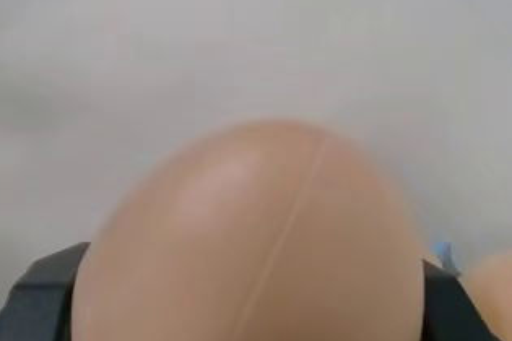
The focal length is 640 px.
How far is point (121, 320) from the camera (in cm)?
6.5
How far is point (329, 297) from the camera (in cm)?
6.2
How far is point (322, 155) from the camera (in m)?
0.069
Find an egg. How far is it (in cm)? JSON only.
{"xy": [247, 297], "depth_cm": 6.0}
